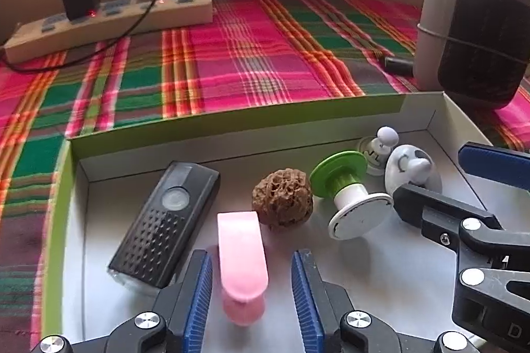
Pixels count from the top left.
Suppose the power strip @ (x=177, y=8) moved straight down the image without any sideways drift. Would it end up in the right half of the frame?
no
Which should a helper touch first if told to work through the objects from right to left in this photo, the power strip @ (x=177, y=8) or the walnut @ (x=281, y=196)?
the walnut
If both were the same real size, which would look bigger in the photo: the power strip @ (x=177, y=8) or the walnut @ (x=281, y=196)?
the walnut
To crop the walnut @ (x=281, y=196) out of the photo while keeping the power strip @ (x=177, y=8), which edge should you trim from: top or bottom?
bottom
